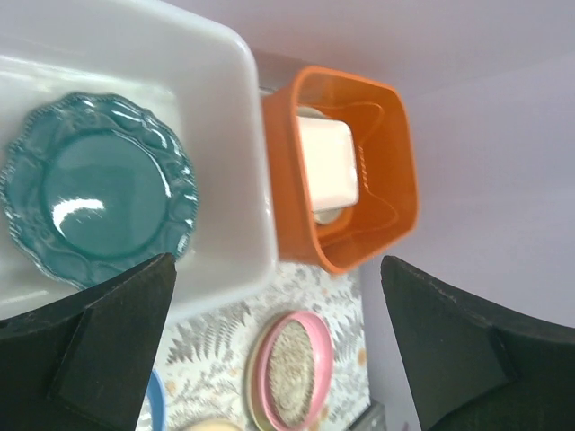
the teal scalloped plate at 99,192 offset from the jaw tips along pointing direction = 7 inches
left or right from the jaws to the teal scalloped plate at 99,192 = left
